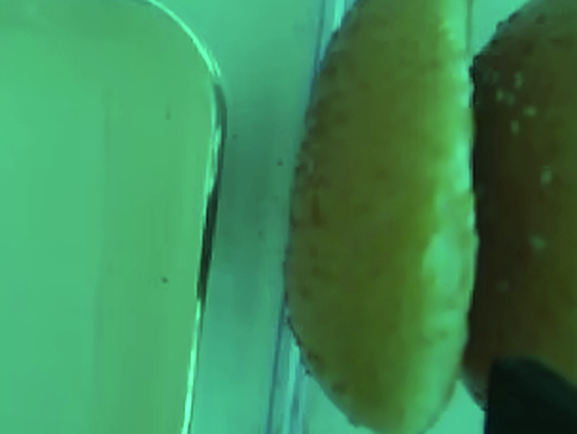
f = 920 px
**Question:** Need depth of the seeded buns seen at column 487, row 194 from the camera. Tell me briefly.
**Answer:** Roughly 16.7 cm from the viewpoint.

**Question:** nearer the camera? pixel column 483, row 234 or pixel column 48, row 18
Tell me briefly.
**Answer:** pixel column 483, row 234

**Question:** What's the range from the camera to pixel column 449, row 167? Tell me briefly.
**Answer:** Looks like 14.0 cm.

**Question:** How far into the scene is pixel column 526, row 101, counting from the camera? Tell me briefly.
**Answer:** Roughly 16.3 cm.

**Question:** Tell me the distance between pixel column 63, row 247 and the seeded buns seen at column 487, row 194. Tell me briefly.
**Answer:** Close to 12.2 cm.

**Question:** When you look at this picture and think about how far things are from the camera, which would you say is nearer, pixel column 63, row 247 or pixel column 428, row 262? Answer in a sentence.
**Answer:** Pixel column 428, row 262 is nearer.

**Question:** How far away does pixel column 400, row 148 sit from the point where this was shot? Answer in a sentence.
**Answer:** I'd estimate 14.3 cm.

